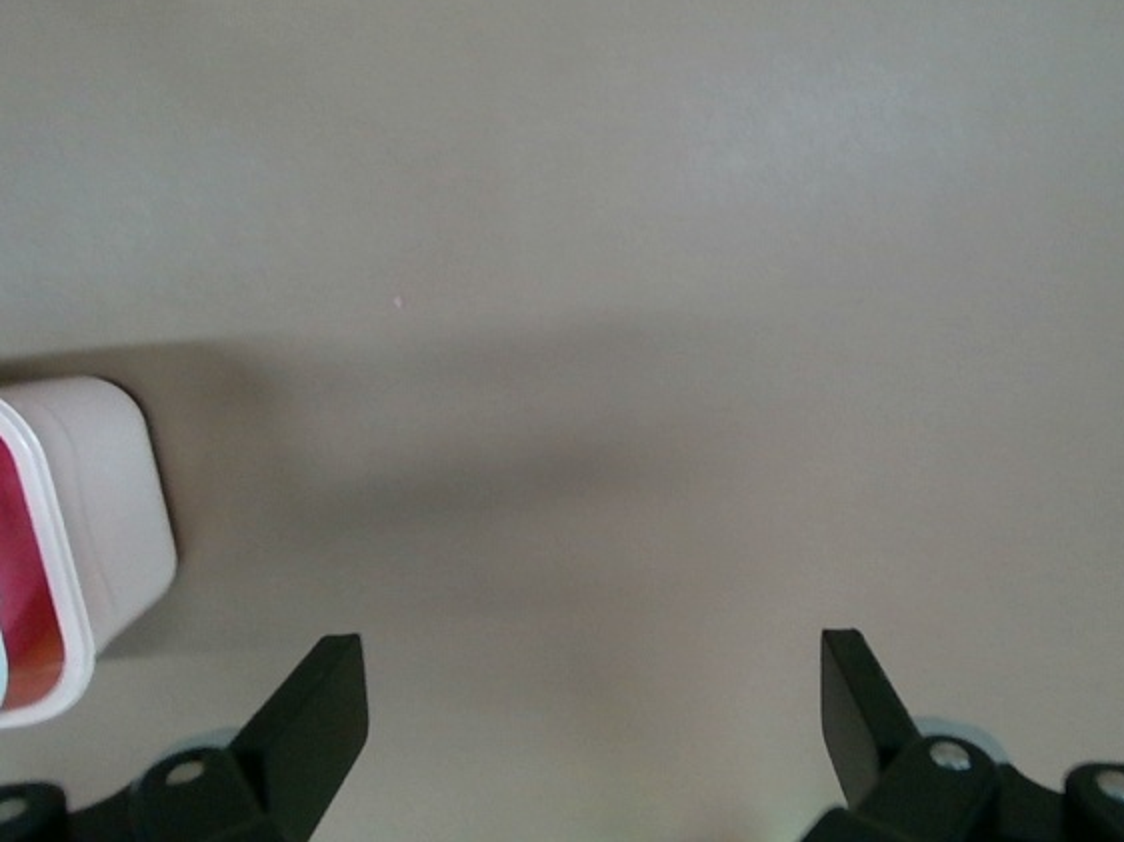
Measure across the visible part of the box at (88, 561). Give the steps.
Physical size ≈ 22.5 cm
Opposite edges: (88, 683), (89, 377)
Apparent size = sqrt((89 - 88)^2 + (683 - 377)^2) = 306 px
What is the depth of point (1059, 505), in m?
0.597
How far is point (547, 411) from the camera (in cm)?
60.7
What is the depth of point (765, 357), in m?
0.589
